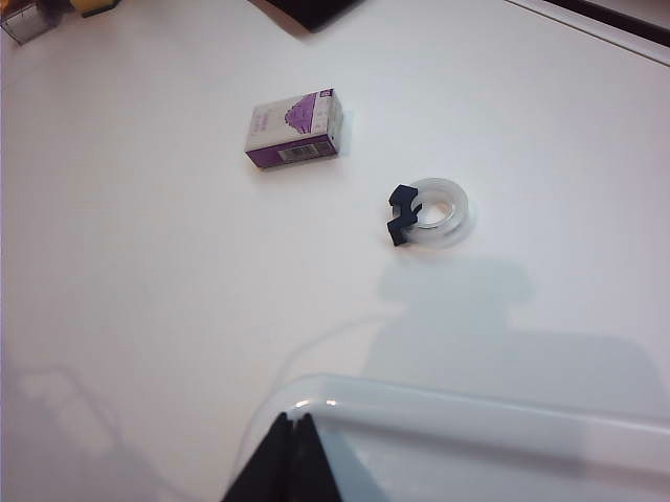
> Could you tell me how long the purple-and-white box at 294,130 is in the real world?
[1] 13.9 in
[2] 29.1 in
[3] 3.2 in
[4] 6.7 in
3
